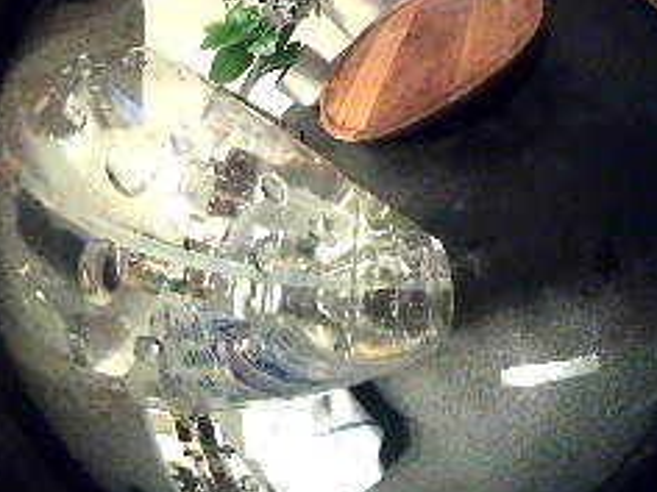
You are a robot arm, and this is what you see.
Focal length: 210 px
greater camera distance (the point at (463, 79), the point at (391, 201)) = point at (391, 201)
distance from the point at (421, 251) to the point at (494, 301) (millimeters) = 57
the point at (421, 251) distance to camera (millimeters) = 80
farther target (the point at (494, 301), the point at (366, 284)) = point at (494, 301)
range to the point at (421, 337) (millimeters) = 80
